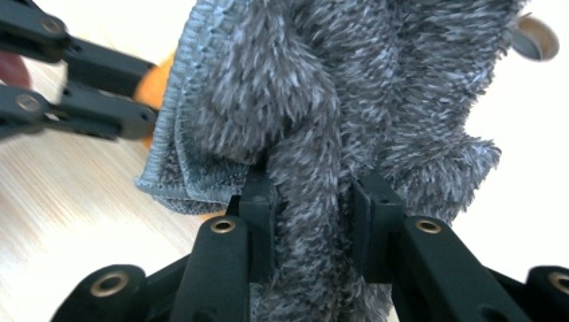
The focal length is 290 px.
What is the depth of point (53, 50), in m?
0.115
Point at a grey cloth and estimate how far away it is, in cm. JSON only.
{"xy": [336, 86], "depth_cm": 8.1}
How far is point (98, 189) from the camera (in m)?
0.189
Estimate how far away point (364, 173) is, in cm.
8.7
